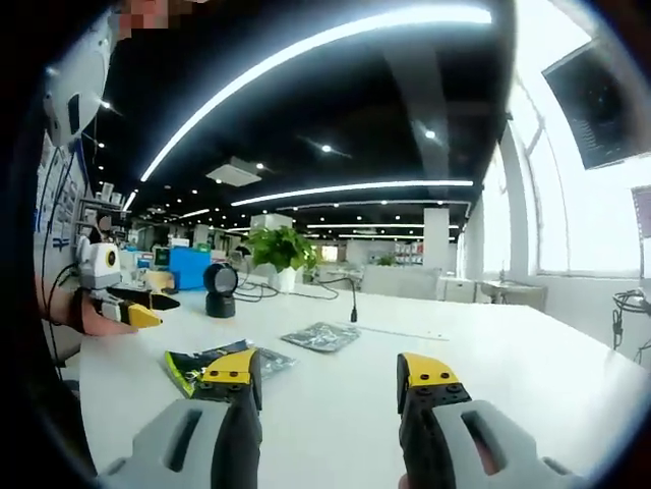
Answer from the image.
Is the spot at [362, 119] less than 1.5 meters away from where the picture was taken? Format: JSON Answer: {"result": false}
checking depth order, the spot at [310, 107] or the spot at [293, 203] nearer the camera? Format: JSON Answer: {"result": "spot at [310, 107]"}
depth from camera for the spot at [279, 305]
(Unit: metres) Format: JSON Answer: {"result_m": 0.69}
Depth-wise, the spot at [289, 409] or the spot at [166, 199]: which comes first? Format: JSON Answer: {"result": "spot at [289, 409]"}
